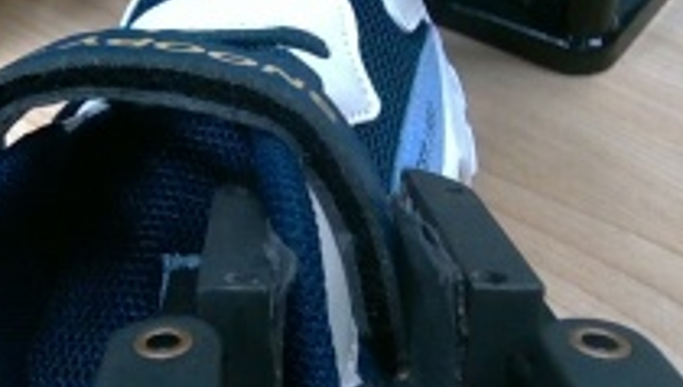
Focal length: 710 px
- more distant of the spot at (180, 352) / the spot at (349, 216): spot at (349, 216)
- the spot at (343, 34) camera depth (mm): 144
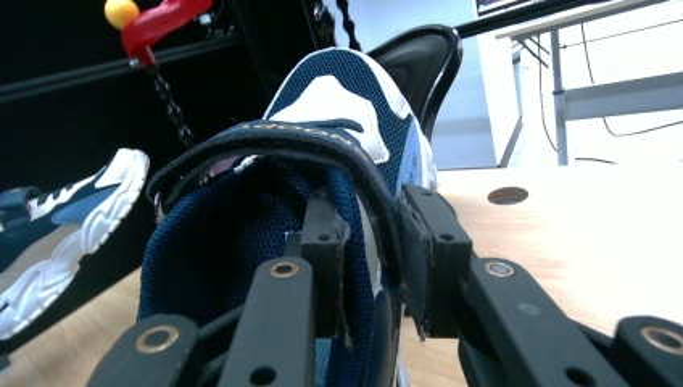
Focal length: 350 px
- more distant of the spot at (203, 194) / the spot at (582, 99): spot at (582, 99)
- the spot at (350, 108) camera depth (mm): 145
